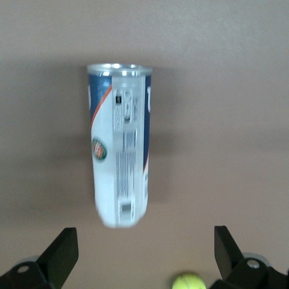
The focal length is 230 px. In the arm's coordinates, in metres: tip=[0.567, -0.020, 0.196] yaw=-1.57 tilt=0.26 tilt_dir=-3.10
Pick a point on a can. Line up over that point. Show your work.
Can: at (120, 146)
Going straight down, the gripper lands at: (151, 138)
Error right in the image ≈ -0.034 m
Error up in the image ≈ 0.016 m (measured in the arm's xy plane; from this camera angle, the point appears below the landing spot)
Image right, in the arm's axes = (cos(yaw), sin(yaw)) = (cos(-1.57), sin(-1.57)) = (0.001, -1.000)
Image up, in the arm's axes = (-sin(yaw), cos(yaw)) = (1.000, 0.001)
Move = error right × image right + error up × image up = -0.034 × (0.001, -1.000) + 0.016 × (1.000, 0.001) = (0.016, 0.034) m
Target = tip + move = (0.567, -0.020) + (0.016, 0.034) = (0.583, 0.014) m
Length of the move = √(0.016² + 0.034²) = 0.038 m
Lined up to begin with (within 0.02 m)? 0.038 ≥ 0.02, so no
